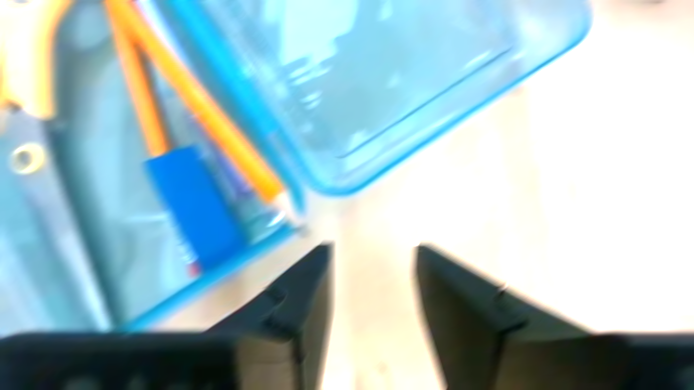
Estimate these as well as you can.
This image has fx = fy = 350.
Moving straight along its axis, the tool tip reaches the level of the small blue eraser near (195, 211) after 2.8 centimetres.
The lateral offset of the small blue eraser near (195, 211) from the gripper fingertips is 6.7 centimetres left.
